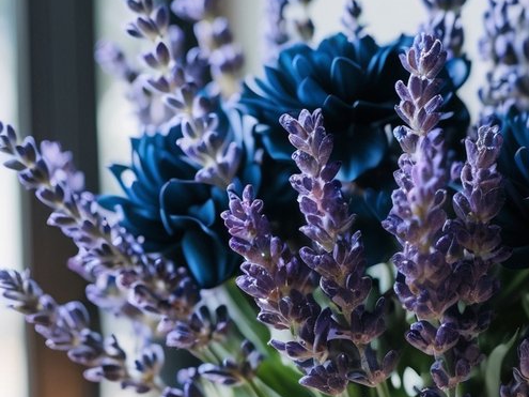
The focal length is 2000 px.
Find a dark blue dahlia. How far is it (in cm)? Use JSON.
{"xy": [348, 115], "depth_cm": 72.8}
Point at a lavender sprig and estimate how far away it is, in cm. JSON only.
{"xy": [435, 237], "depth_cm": 67.6}
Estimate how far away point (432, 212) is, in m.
0.659
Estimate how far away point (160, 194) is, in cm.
73.1
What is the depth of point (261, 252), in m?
0.670
